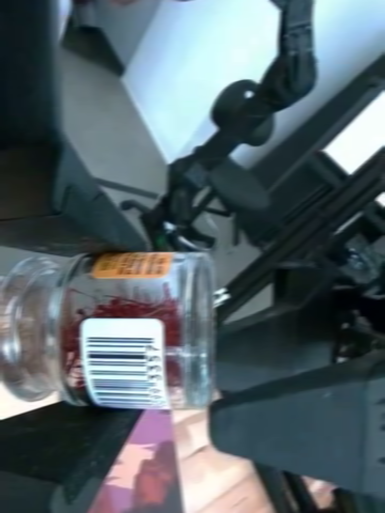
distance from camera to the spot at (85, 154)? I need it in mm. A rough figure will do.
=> The spot at (85, 154) sits about 2347 mm away.
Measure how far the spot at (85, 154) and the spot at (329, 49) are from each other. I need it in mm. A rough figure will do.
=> Approximately 1825 mm.
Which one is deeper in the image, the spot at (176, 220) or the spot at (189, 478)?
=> The spot at (176, 220).
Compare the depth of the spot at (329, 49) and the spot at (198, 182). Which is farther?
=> The spot at (329, 49) is deeper.
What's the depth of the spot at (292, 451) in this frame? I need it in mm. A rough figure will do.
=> 82 mm from the camera.
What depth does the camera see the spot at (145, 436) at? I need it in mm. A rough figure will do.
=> 428 mm from the camera.
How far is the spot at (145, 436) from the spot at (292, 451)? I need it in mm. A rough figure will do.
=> Approximately 402 mm.
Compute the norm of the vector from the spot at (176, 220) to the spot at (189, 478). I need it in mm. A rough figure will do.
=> That's roughly 476 mm.
